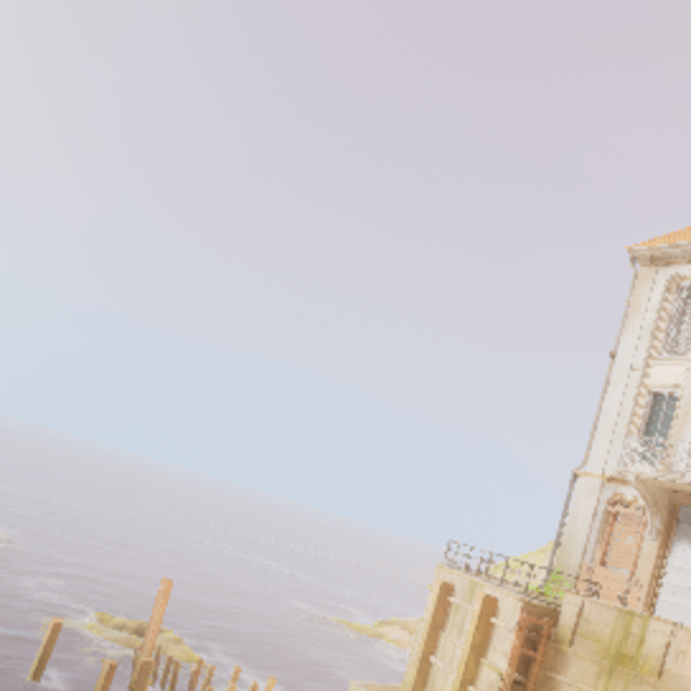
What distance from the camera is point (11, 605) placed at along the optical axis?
3926 cm

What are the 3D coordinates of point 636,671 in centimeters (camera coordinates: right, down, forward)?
(724, 857, 2219)

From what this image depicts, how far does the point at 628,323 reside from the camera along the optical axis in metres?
32.0

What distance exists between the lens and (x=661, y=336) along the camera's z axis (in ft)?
102

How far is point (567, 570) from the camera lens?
29888mm

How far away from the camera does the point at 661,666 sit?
860 inches

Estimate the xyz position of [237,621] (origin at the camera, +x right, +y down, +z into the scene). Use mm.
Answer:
(-8032, 20199, 57017)

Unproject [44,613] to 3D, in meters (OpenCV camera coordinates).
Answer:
(-16.07, 14.41, 40.04)

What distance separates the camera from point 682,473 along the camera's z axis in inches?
1117

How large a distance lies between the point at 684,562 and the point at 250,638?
1268 inches

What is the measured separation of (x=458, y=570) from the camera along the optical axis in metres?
30.1

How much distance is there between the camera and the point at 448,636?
28173 millimetres

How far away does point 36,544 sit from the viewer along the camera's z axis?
202ft
